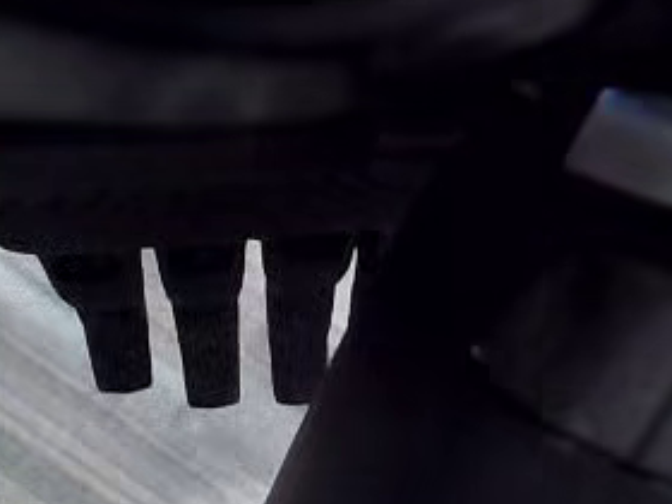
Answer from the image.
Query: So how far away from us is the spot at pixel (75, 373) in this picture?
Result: 22.4 inches.
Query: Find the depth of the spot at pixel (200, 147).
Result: 2.6 inches.
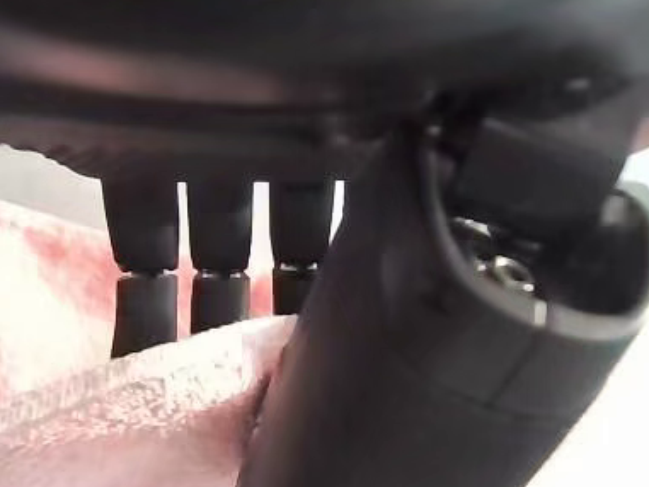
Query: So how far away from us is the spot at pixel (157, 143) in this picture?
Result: 2.7 inches.
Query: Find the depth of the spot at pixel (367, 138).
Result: 2.5 inches.
